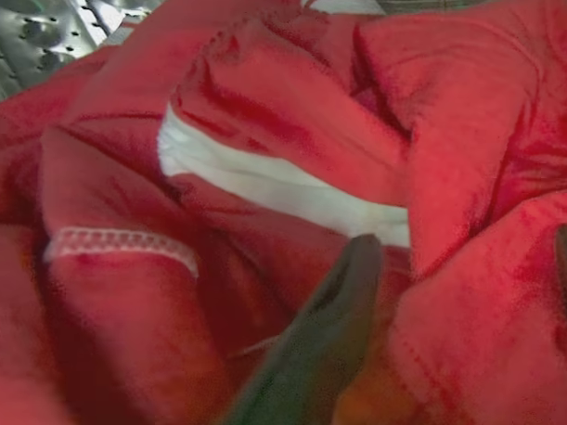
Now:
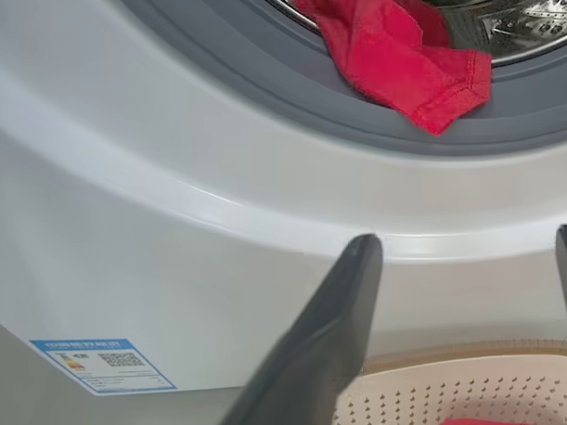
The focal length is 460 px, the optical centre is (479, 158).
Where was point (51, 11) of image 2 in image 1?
out of view
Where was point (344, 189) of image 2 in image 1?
out of view
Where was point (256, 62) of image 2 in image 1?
out of view
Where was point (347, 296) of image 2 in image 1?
on the gripper
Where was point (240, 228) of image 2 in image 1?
out of view
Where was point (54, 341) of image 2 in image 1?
out of view
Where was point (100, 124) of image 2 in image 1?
out of view
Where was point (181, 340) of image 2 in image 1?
out of view
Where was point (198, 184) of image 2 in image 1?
out of view
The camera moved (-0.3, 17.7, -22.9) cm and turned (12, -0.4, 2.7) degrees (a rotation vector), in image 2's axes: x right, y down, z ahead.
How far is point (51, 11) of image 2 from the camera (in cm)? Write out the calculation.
Match in image 1: out of view, so can't triangulate
Depth by eye ≈ 16.4 cm
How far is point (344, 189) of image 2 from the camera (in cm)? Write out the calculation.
Match in image 1: out of view, so can't triangulate
Depth by eye ≈ 26.4 cm
